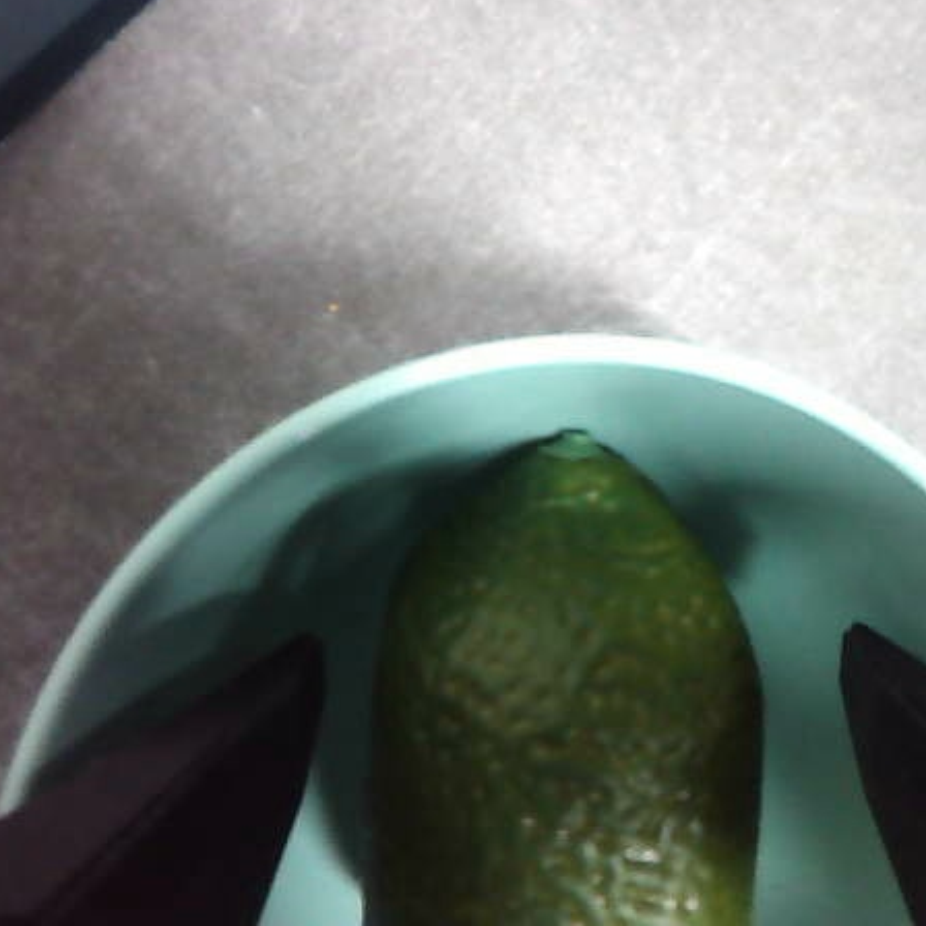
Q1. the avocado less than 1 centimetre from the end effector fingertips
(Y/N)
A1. N.

